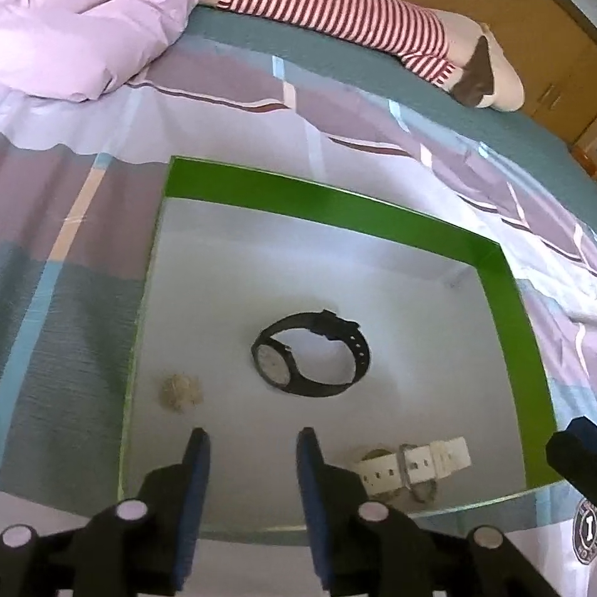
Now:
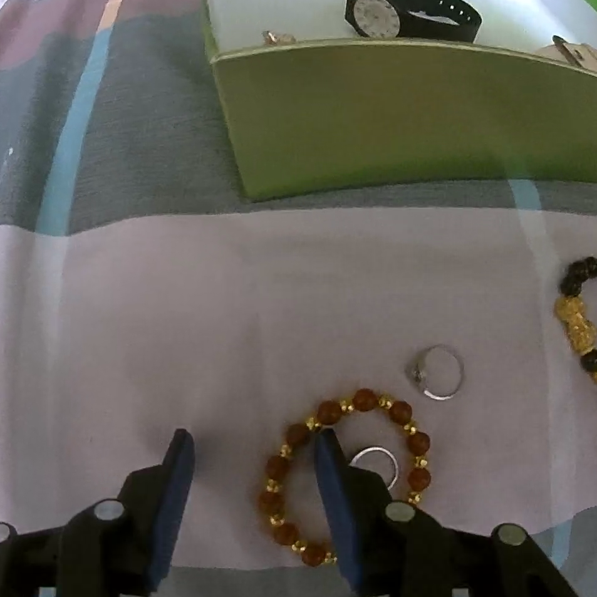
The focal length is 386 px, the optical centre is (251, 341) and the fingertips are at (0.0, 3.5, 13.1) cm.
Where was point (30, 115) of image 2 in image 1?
out of view
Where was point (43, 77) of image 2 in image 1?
out of view
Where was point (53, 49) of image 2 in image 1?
[7, 266]
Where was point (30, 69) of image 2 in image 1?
out of view
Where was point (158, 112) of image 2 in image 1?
[78, 411]
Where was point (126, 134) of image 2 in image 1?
[50, 421]
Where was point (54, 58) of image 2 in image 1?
[6, 281]
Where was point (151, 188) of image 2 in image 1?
[62, 486]
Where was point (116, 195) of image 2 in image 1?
[36, 478]
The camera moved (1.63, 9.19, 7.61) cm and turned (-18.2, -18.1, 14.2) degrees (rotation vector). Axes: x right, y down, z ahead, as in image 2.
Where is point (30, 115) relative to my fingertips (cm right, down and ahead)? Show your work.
Same point in image 1: out of view, so can't triangulate
Depth ≈ 15.0 cm
Right of the camera ≈ -11.5 cm
Down from the camera ≈ -11.7 cm
From the fingertips = (right, down, depth) − fingertips = (-11.5, -11.7, 15.0) − (0.0, 3.5, 13.1) = (-11.5, -15.2, 1.9) cm
Between the fingers? no
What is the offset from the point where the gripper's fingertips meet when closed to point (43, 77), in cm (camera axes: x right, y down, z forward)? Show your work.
Same point in image 1: out of view, so can't triangulate
Depth ≈ 15.9 cm
Right of the camera ≈ -12.0 cm
Down from the camera ≈ -15.2 cm
From the fingertips = (right, down, depth) − fingertips = (-12.0, -15.2, 15.9) − (0.0, 3.5, 13.1) = (-12.0, -18.7, 2.8) cm
Between the fingers? no
